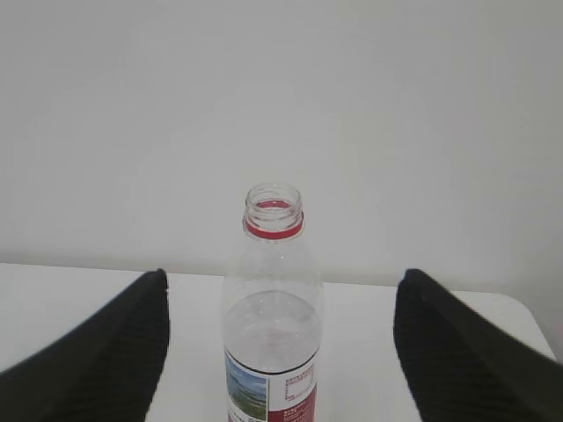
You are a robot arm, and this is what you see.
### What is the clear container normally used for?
Holding drinks

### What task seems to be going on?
Reaching to grasp a bottle

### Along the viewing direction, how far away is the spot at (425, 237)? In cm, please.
45.3 cm

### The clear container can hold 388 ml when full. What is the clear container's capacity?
388 ml

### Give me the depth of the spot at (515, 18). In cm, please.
33.4 cm

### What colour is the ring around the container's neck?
The ring is red.

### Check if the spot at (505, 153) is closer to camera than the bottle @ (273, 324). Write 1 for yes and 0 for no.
0

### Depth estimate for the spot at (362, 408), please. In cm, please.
35.7 cm

